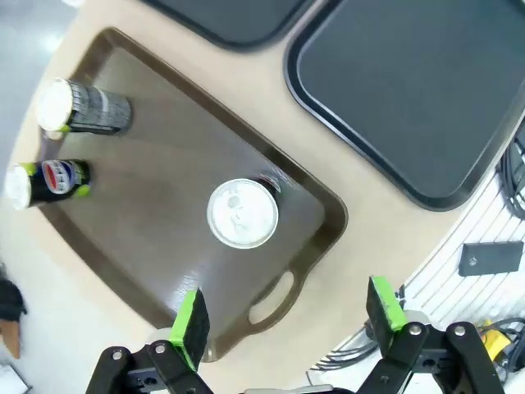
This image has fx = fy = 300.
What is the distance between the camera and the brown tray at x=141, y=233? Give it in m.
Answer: Close to 0.366 meters.
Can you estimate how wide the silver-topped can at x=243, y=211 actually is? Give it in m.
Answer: That'd be about 0.053 meters.
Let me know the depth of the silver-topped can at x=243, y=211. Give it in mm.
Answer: Roughly 215 millimeters.
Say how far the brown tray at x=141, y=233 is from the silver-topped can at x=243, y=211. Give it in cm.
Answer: They're about 21.2 centimeters apart.
